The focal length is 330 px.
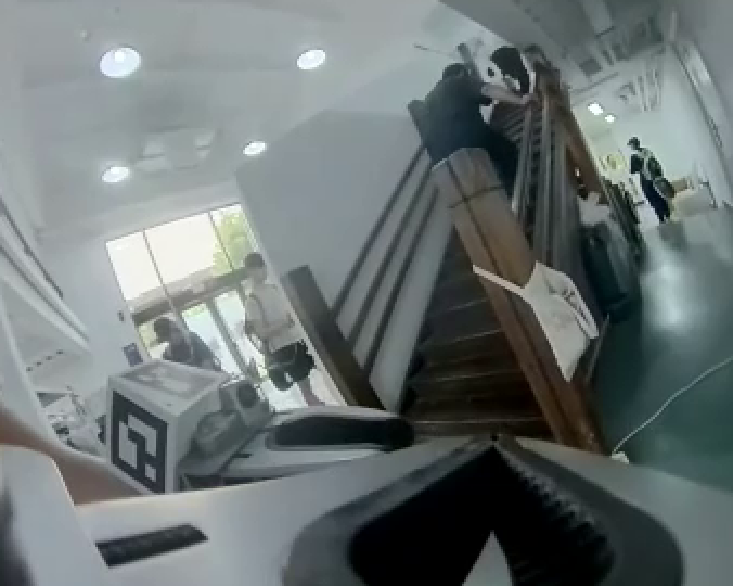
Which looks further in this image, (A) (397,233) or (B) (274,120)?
(B) (274,120)

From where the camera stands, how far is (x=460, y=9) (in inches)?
61.83

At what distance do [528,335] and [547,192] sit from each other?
906 mm

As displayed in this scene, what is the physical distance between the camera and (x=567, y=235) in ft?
5.426

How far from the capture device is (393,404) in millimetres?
2228

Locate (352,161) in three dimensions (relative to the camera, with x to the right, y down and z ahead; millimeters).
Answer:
(-157, -1075, 2691)

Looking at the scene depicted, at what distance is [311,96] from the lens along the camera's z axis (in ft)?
19.189

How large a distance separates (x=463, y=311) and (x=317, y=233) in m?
1.143

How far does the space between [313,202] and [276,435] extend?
7.514 feet

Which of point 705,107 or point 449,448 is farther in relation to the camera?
point 705,107

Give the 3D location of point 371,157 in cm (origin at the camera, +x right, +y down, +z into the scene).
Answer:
(0.1, -118.2, 282.3)

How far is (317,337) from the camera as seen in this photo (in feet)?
6.761

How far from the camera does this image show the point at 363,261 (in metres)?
2.477

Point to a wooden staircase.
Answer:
(484, 296)

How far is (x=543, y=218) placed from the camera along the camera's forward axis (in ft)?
4.401

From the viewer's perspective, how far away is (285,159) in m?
2.339

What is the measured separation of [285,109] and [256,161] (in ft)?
15.177
